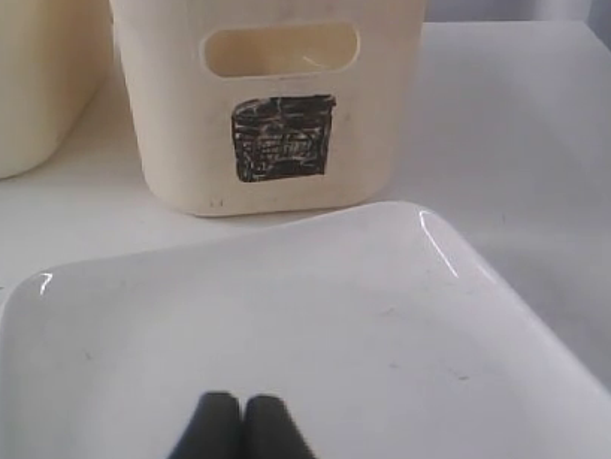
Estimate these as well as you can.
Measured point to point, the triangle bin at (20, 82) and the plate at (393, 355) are 11 in apart.
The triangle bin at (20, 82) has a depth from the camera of 18 in.
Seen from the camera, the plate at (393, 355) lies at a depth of 14 in.
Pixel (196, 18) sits 14 in from the camera.
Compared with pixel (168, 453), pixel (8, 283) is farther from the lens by 4 in.
